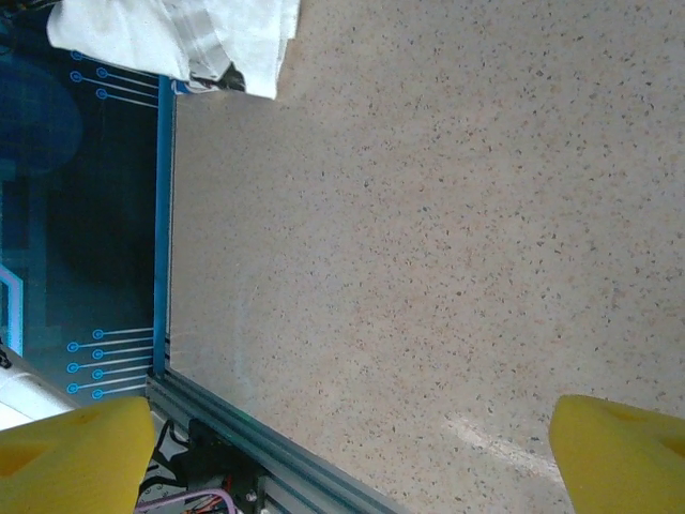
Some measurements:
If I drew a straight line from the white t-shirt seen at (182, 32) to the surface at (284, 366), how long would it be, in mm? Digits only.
388
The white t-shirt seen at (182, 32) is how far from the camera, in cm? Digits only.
45.4
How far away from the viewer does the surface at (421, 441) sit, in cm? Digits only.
34.4
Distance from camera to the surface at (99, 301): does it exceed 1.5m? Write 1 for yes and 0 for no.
0
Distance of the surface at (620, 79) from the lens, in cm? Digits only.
24.3
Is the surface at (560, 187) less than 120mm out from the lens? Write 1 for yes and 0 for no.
0
